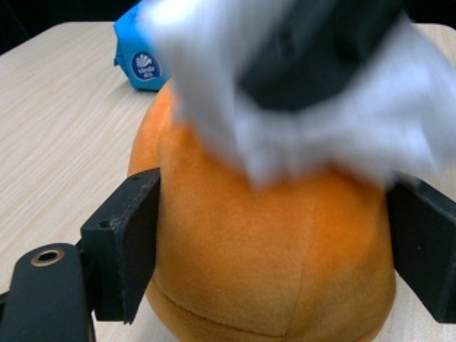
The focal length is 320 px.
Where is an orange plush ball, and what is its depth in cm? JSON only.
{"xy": [274, 271], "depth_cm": 6.9}
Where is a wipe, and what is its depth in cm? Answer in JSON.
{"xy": [401, 124], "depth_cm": 6.4}
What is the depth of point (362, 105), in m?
0.063
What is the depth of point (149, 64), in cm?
29.5
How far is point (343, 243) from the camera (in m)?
0.071
